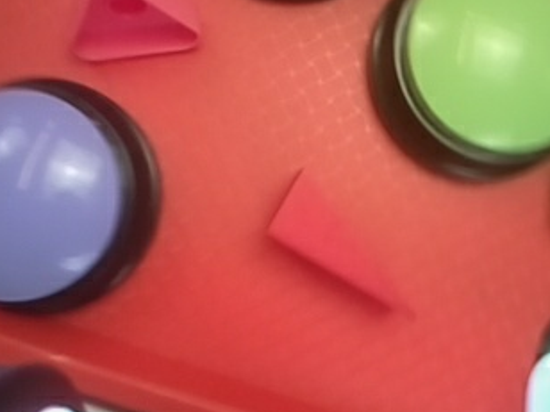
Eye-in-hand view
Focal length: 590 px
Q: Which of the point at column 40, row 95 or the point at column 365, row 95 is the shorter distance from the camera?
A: the point at column 40, row 95
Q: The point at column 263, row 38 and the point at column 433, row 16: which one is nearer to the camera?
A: the point at column 433, row 16
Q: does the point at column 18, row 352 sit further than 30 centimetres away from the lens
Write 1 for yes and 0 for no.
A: 0
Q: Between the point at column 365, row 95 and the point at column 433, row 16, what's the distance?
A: 4.2 centimetres
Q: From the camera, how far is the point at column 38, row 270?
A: 19.6 centimetres
